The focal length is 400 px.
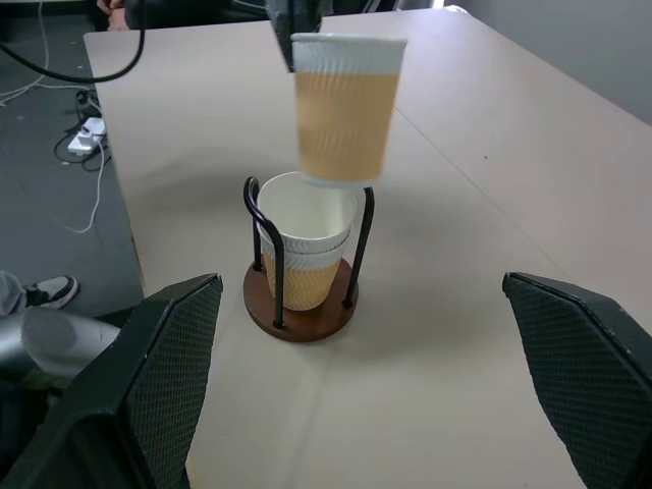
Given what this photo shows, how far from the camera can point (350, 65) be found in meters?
0.209

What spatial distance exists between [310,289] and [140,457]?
0.808ft

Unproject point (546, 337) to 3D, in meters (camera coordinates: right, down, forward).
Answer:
(0.048, 0.020, 0.085)

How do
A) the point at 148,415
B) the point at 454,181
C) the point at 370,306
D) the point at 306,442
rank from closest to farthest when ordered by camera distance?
the point at 148,415 < the point at 306,442 < the point at 370,306 < the point at 454,181

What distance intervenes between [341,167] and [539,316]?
0.562ft

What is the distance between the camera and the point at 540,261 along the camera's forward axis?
0.417 m

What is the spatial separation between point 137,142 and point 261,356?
315 mm

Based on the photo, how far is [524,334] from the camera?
0.095 m

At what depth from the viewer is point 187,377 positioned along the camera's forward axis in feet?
0.258

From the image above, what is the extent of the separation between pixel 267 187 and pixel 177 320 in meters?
0.214

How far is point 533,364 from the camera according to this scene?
0.091 metres

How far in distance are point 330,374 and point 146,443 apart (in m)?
0.266

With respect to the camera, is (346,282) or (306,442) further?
(346,282)

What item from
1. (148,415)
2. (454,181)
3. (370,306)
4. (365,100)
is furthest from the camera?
(454,181)

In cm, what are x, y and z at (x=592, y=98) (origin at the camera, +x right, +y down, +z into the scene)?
(47.8, -25.7, 69.9)

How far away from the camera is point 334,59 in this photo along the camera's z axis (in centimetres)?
20.8

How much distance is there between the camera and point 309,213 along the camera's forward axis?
302mm

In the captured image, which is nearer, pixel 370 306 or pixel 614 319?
pixel 614 319

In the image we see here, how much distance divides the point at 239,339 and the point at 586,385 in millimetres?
281

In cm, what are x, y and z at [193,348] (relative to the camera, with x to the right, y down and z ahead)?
(-2.6, 2.2, 8.3)

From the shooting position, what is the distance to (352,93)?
0.217 meters

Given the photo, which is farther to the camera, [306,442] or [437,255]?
[437,255]

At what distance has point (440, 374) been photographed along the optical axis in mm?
324
